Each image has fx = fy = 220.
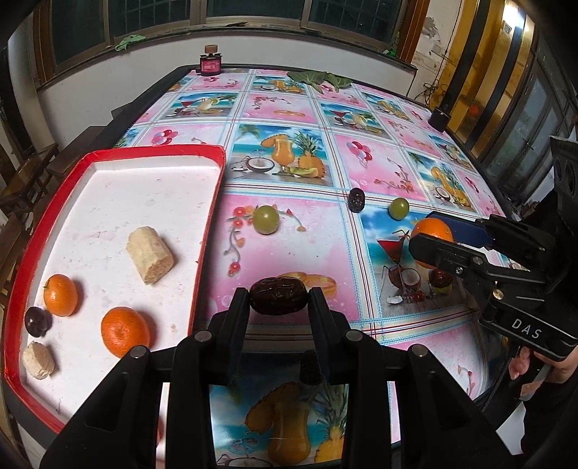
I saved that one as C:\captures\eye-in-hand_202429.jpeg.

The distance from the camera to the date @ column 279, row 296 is 115 mm.
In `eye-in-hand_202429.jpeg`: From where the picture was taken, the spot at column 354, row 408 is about 46 mm away.
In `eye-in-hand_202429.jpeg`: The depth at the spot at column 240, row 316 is 95 mm.
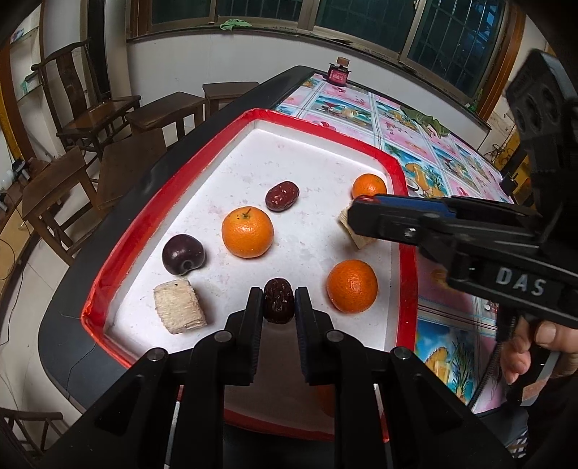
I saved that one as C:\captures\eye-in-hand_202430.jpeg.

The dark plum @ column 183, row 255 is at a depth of 135 mm.
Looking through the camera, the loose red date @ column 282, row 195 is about 184 mm away.
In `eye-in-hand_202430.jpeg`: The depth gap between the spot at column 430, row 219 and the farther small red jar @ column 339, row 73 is 408 mm.
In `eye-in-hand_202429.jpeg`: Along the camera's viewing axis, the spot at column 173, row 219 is 193 mm out.
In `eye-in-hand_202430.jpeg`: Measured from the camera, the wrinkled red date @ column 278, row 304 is 111 mm away.
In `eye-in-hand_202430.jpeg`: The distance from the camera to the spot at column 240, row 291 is 149 mm.
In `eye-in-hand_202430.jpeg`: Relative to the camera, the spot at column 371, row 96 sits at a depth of 526 mm.
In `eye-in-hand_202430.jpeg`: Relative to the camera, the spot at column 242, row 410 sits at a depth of 103 mm.
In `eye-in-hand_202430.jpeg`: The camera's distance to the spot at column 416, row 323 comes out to 125 mm.
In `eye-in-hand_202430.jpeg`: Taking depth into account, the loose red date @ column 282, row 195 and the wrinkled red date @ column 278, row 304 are 100 mm apart.
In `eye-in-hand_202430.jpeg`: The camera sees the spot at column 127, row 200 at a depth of 179 mm.
